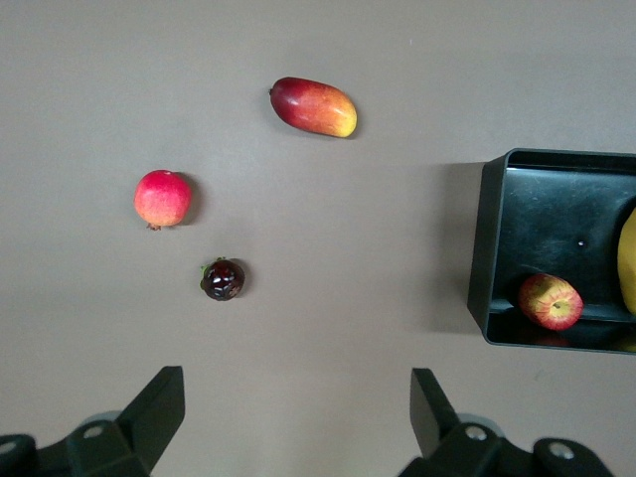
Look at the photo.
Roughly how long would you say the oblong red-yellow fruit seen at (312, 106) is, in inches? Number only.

4.6

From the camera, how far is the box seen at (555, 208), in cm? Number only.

54.6

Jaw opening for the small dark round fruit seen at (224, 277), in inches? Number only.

2.4

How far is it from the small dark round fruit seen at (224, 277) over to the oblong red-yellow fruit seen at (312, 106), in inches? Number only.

10.4

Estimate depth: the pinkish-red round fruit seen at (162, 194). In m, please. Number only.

0.519

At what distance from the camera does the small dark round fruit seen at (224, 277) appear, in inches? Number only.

21.6

